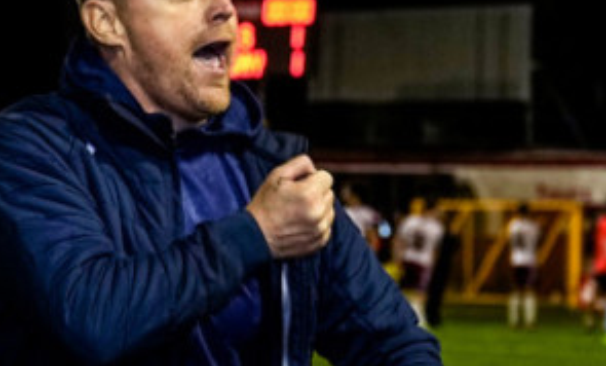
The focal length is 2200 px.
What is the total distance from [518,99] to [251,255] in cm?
4687

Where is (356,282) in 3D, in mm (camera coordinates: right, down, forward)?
(84, 157, 3476)

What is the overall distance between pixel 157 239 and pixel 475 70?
47.5 metres

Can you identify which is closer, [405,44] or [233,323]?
[233,323]

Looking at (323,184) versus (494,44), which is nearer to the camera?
(323,184)

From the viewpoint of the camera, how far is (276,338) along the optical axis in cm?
324

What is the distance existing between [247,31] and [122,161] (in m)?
22.5

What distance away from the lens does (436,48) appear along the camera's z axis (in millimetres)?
51389

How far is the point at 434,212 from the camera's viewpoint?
30.4m

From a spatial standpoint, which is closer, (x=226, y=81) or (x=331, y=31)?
(x=226, y=81)

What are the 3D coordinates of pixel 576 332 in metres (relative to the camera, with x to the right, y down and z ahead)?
(3.77, 2.06, 30.55)

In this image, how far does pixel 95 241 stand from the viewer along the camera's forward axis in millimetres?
3010

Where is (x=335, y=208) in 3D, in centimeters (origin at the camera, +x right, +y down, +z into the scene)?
(5, 4, 347)

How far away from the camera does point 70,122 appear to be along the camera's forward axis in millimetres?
3233

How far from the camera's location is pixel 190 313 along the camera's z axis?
2.94 m

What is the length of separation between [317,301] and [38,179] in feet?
1.76

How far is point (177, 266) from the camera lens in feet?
9.65

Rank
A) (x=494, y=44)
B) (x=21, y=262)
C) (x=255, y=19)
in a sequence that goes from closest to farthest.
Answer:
(x=21, y=262) → (x=255, y=19) → (x=494, y=44)

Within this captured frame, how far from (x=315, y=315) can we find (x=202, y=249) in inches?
17.6

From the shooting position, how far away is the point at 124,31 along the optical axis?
10.7 feet

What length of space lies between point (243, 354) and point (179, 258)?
0.36 meters

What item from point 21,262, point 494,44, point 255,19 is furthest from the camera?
point 494,44

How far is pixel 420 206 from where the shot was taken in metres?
31.3
